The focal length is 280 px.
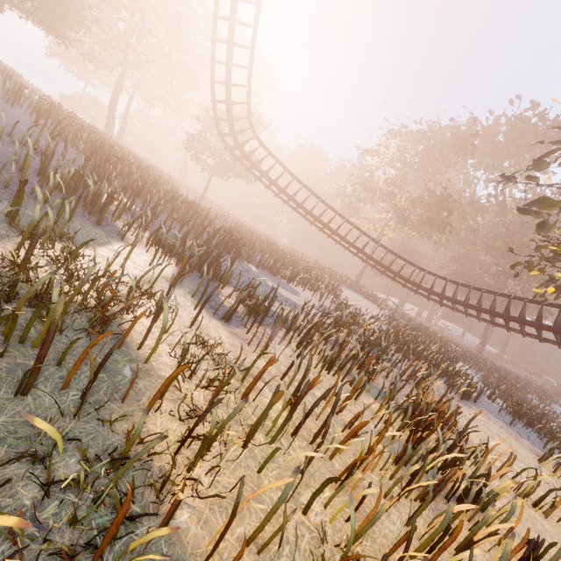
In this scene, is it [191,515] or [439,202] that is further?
[439,202]

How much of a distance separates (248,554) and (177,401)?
2019 mm

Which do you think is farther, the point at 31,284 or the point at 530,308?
the point at 530,308

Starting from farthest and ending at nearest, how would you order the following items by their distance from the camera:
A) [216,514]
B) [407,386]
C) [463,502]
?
[407,386]
[463,502]
[216,514]

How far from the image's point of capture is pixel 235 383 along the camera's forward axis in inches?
207

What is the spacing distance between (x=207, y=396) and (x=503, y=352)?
91.8 metres

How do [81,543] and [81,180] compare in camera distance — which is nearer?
[81,543]

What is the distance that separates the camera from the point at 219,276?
10.3 metres

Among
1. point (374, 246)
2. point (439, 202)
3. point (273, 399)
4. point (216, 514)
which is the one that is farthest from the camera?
point (374, 246)

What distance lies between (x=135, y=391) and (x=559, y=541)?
402 inches

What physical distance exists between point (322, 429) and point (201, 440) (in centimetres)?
216

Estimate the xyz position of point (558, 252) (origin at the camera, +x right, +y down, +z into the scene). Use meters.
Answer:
(12.44, -1.27, 12.54)

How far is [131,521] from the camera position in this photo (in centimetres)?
250

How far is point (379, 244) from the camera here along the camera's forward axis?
22.9 metres

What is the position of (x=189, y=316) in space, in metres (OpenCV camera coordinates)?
(-2.08, 0.84, 6.45)

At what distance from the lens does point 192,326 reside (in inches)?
242

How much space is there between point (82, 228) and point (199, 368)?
511cm

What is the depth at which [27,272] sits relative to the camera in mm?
4328

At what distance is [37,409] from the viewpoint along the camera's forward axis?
296cm

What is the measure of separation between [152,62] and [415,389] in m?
41.9

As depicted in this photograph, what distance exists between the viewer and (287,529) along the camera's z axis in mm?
3348

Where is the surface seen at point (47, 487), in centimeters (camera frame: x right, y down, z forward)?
(-189, 168, 227)

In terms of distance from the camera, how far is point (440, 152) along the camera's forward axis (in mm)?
34688
